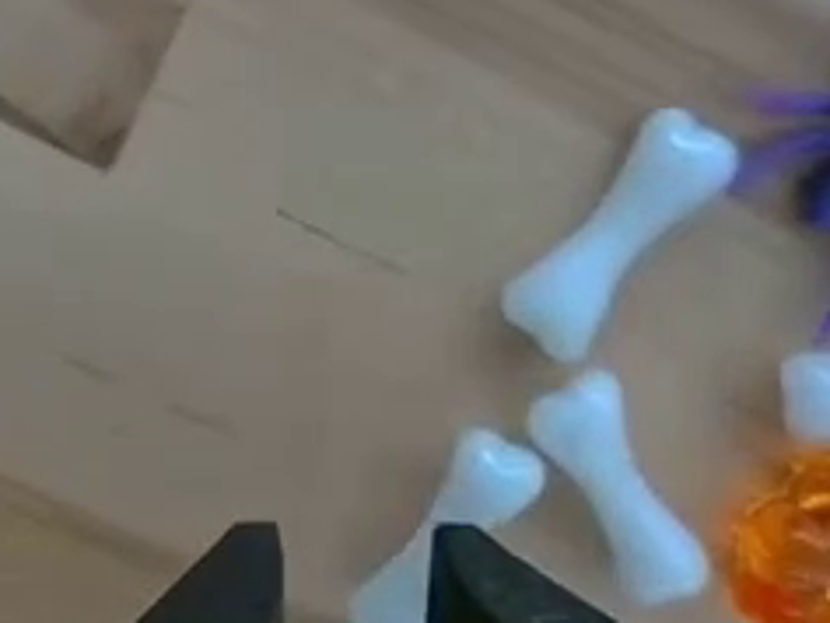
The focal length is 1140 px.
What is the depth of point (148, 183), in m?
0.110
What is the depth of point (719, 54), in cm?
10.5
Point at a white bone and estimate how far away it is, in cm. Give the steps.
Location: (677, 173)
Edge pixels: (532, 338), (705, 131)
Apparent size = sqrt((705 - 532)**2 + (338 - 131)**2) = 270 px
Actual size ~ 2.5 cm
Distance from the camera = focal length * actual size / apparent size = 1140 * 2.5 / 270 = 10.6 cm
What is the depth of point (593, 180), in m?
0.109
